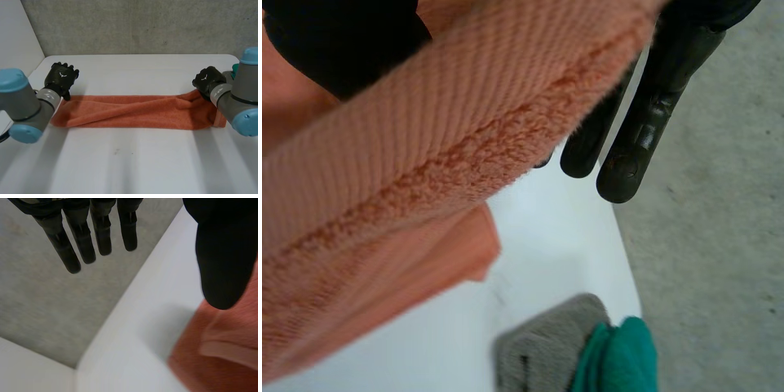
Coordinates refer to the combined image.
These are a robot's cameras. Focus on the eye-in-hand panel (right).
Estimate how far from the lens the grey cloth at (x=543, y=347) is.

252 millimeters

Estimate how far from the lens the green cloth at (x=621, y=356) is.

287 millimeters

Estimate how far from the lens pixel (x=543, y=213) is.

391 millimeters

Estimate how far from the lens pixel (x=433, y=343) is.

228 millimeters

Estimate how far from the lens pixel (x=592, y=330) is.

347 millimeters

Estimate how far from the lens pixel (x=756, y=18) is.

456 millimeters

